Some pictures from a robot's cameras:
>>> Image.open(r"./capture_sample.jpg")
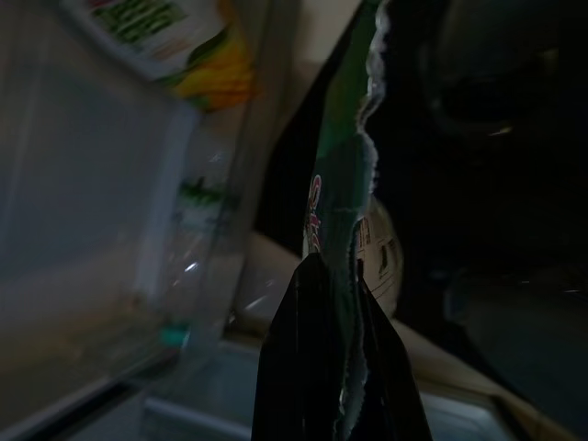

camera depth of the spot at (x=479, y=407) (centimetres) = 59.8
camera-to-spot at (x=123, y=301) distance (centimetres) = 40.3
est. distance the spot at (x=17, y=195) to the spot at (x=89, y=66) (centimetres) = 11.3
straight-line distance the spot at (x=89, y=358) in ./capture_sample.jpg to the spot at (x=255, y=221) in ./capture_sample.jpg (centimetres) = 46.4
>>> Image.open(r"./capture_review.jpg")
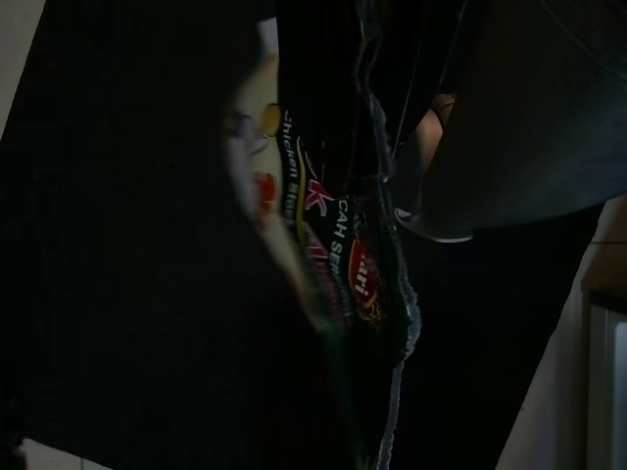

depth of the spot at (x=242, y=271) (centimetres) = 66.3
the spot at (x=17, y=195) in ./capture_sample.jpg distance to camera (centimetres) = 24.3
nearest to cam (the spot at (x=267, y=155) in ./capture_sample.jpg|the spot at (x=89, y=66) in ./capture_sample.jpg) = spot at (x=89, y=66) in ./capture_sample.jpg
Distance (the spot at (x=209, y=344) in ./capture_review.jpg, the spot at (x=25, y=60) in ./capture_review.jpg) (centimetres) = 57.6
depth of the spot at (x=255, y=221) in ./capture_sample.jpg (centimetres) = 75.6
